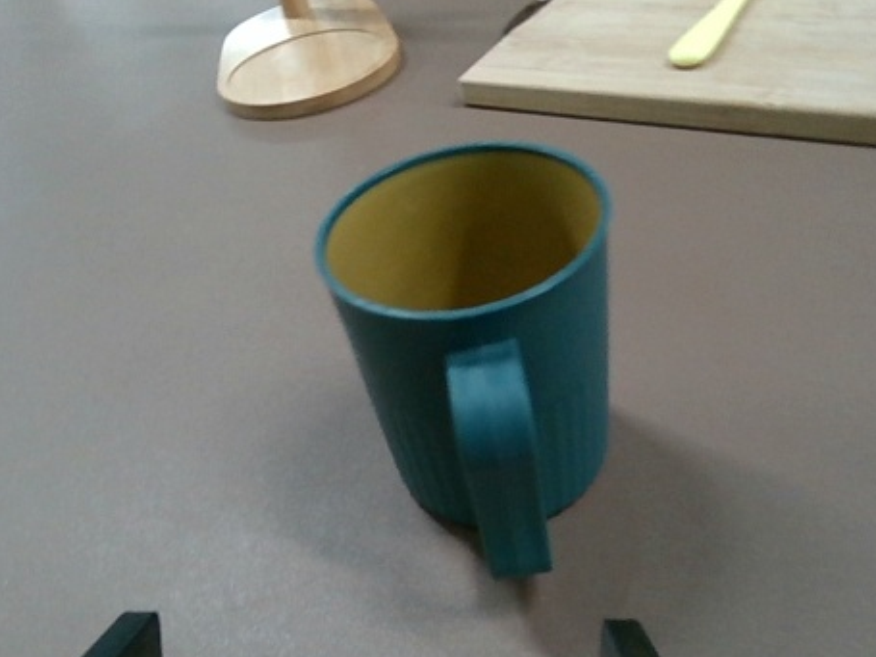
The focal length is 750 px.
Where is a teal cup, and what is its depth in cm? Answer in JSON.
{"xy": [464, 261], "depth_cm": 26.1}
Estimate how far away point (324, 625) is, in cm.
23.3
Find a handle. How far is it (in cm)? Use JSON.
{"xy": [489, 395], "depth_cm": 17.3}
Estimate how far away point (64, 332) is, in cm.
37.5
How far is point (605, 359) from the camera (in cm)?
22.3
